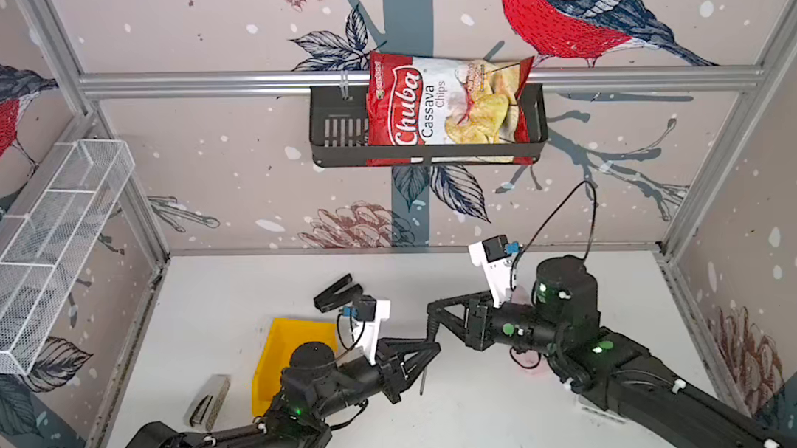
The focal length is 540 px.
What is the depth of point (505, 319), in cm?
69.1
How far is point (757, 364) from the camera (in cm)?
99.1
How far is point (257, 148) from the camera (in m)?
1.078
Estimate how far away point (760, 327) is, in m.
0.985
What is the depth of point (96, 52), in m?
0.926
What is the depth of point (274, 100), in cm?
100.7
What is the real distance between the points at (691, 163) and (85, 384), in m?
1.265
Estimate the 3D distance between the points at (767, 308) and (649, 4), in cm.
56.6
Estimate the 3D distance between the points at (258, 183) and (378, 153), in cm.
35.3
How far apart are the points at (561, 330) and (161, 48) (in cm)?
80.5
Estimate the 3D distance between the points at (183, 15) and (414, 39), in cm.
38.5
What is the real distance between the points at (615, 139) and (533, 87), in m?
0.262
